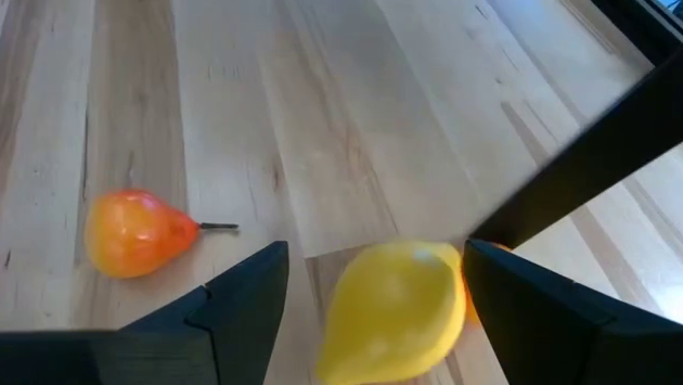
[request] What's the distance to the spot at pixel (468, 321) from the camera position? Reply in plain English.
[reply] Its depth is about 0.14 m.
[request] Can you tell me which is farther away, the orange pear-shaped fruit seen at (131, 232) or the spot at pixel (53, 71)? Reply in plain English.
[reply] I'd go with the spot at pixel (53, 71).
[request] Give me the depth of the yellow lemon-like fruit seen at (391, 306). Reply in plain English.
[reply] Roughly 0.11 m.
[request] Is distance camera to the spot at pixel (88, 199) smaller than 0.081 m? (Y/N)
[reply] N
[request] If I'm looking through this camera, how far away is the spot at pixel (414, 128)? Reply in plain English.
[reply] Its depth is about 0.19 m.
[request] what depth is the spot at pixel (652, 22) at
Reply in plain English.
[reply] 0.24 m.
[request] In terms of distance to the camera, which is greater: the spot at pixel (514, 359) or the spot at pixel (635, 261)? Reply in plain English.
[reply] The spot at pixel (635, 261) is further away.
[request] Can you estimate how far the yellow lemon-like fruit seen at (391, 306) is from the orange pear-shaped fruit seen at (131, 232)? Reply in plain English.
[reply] Straight line: 0.09 m.
